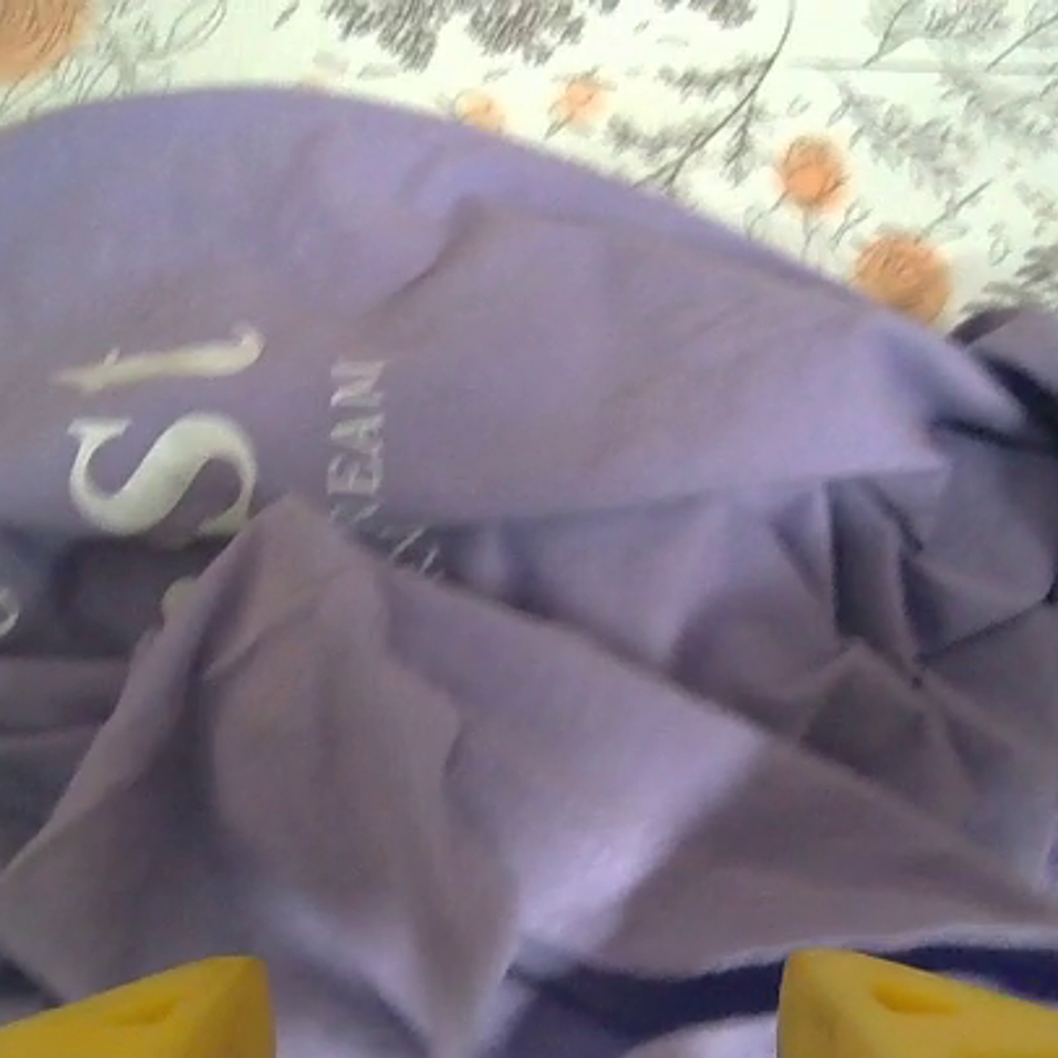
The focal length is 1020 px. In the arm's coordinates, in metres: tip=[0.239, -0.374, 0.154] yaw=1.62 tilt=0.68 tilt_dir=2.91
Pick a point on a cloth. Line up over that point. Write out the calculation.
Cloth: pixel (303, 532)
Spot straight below the gripper: (444, 941)
Error right in the picture ≈ -0.021 m
Error up in the picture ≈ 0.063 m
Picture right, in the arm's axes = (cos(yaw), sin(yaw)) = (cos(1.62), sin(1.62)) = (-0.049, 0.999)
Picture up, in the arm's axes = (-sin(yaw), cos(yaw)) = (-0.999, -0.049)
Move = error right · picture right + error up · picture up = -0.021 · (-0.049, 0.999) + 0.063 · (-0.999, -0.049) = (-0.062, -0.024) m
Target = tip + move = (0.239, -0.374) + (-0.062, -0.024) = (0.177, -0.398) m
Distance to move = √((-0.062)² + (-0.024)²) = 0.066 m
Lined up to begin with (within 0.02 m)? 0.066 ≥ 0.02, so no
